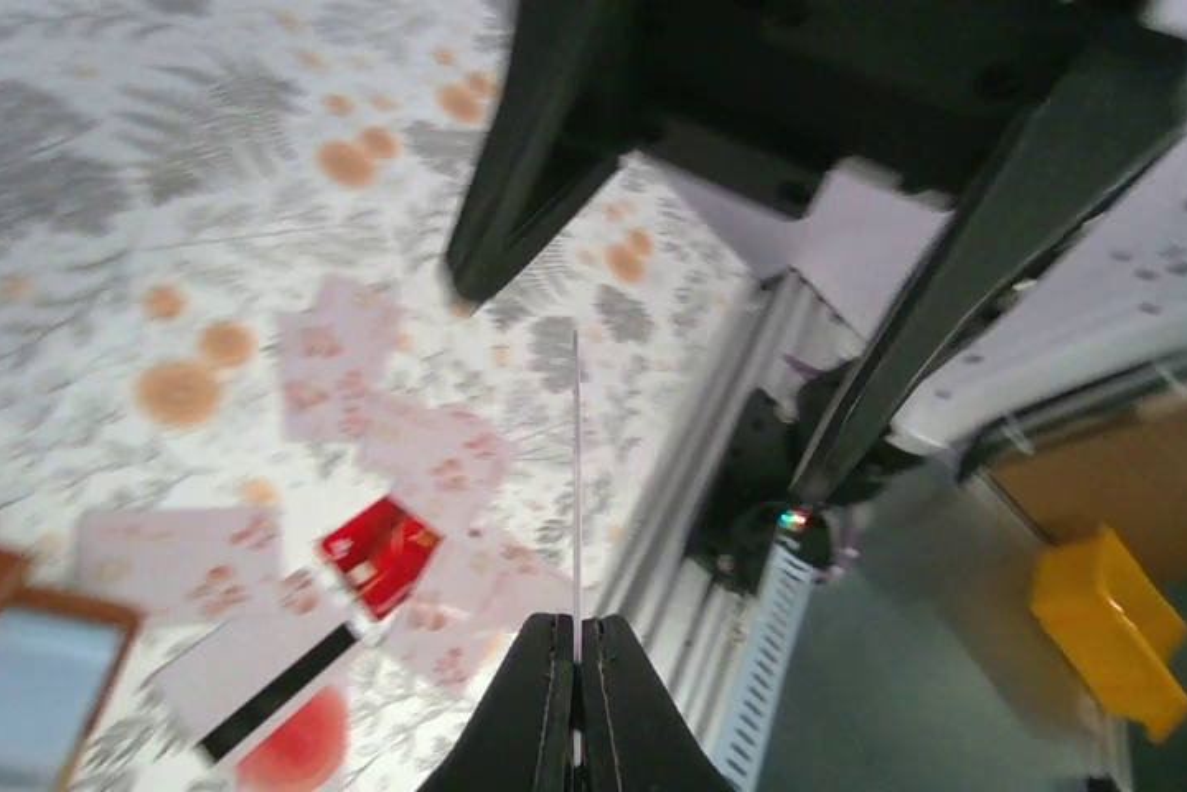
From the camera's view, which side of the red card @ (x=380, y=548) should you push, right or left, to slide it away from the pale pinkish-white credit card @ (x=185, y=565)? Answer in JSON. Answer: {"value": "left"}
Would moving the pale pinkish-white credit card @ (x=185, y=565) a bit to the right, as the camera sees it, bring it sideways closer to the red card @ (x=380, y=548)? Answer in JSON. Answer: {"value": "yes"}
